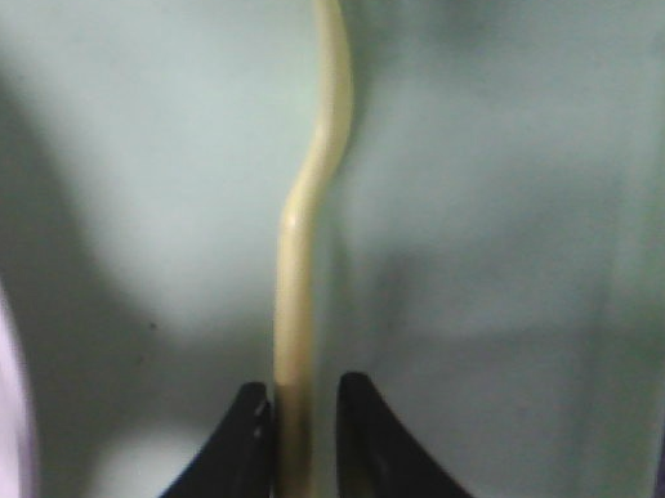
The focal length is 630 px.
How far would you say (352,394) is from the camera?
0.105 meters

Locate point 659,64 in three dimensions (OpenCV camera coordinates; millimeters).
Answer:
(64, -36, 129)

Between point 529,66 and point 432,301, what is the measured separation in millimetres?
51

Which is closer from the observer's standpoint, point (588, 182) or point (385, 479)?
point (385, 479)

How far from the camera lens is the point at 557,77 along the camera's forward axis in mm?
131

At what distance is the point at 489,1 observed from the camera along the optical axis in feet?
0.422

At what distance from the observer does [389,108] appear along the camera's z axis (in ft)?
0.426

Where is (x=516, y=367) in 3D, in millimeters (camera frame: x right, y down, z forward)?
(38, 25, 135)

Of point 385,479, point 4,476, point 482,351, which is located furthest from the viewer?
point 482,351

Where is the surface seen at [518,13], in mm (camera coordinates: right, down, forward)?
(37, -47, 129)

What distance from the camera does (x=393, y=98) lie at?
0.426ft

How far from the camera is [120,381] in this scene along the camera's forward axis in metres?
0.132

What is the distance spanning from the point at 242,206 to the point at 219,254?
1.1 centimetres

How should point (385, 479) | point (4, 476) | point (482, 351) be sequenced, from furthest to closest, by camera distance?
point (482, 351) > point (4, 476) > point (385, 479)

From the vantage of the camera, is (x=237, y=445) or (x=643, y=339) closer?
(x=237, y=445)

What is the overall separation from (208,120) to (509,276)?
0.229 ft

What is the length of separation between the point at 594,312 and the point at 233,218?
0.253ft

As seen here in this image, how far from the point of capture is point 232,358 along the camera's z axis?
13.3 cm

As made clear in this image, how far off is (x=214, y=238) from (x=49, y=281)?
0.035 metres

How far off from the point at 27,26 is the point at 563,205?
0.113m

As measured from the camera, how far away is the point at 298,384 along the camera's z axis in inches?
4.86

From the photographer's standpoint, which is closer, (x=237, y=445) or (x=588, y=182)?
(x=237, y=445)

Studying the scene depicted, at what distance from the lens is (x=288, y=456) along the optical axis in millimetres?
120
